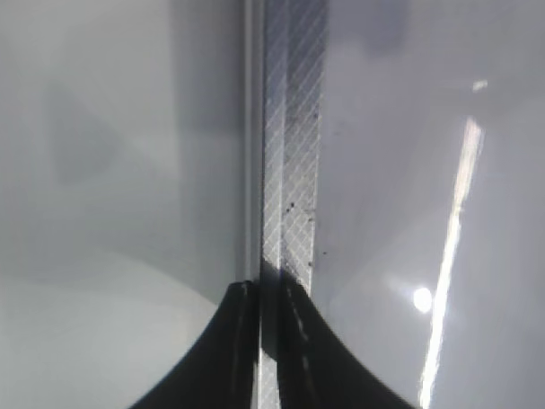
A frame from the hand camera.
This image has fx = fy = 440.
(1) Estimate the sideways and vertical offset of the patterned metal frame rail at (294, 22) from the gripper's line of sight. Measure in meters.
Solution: right 0.005 metres and up 0.074 metres
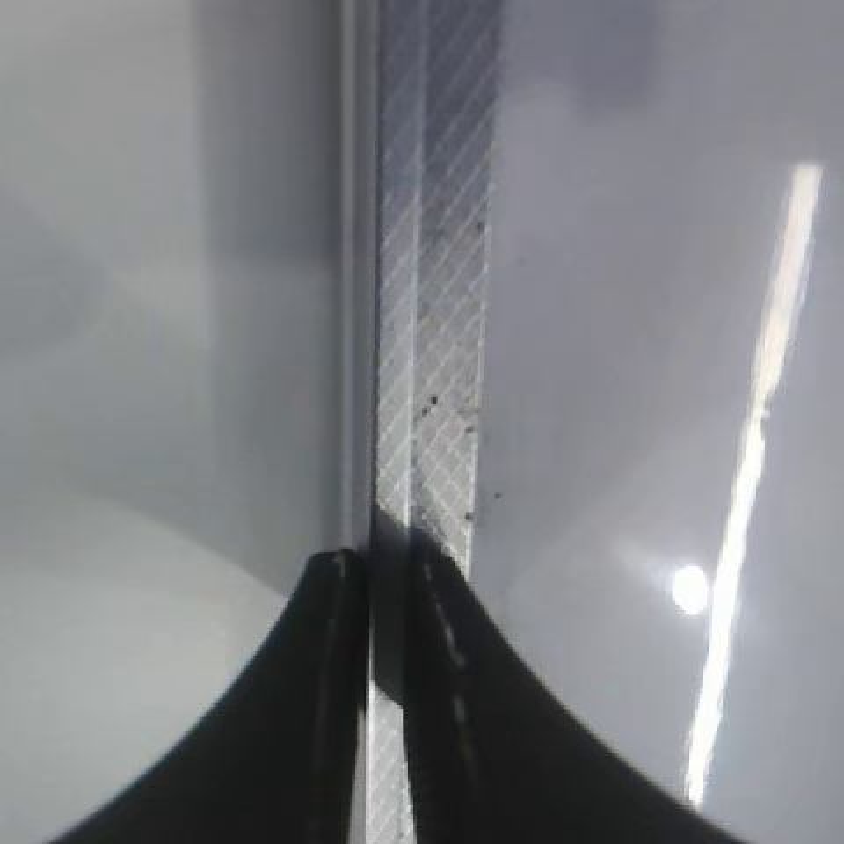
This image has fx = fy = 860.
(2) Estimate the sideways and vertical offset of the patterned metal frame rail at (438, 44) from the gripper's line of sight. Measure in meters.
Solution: right 0.006 metres and up 0.074 metres
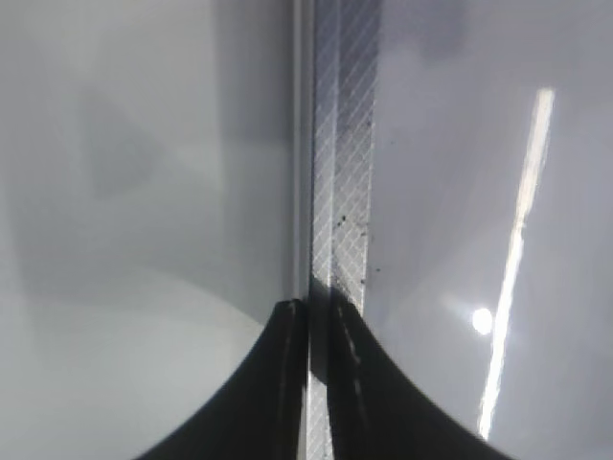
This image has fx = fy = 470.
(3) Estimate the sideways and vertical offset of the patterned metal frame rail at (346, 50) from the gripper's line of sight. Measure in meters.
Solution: right 0.006 metres and up 0.070 metres
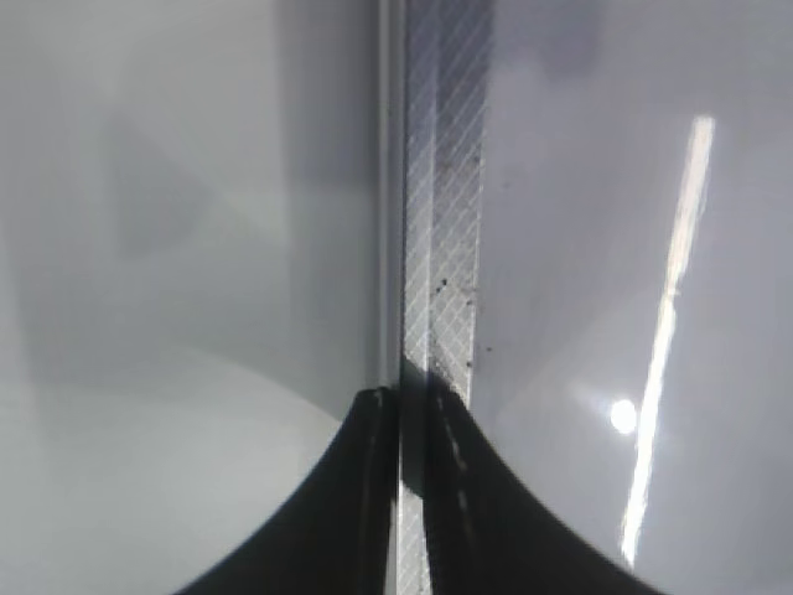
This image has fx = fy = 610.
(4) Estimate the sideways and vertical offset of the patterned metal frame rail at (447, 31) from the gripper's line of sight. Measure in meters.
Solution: right 0.006 metres and up 0.074 metres
